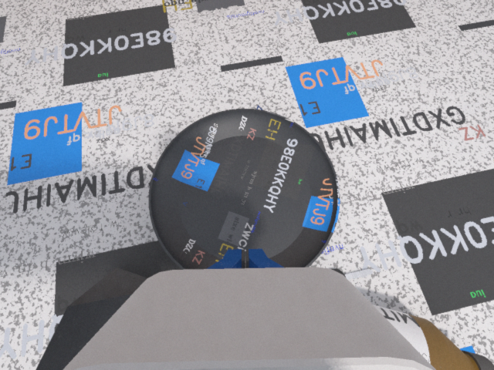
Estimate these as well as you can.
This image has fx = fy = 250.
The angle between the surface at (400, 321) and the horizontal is 54°.
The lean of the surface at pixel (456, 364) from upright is 56°.
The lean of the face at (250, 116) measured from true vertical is 45°.
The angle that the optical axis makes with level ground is 71°.
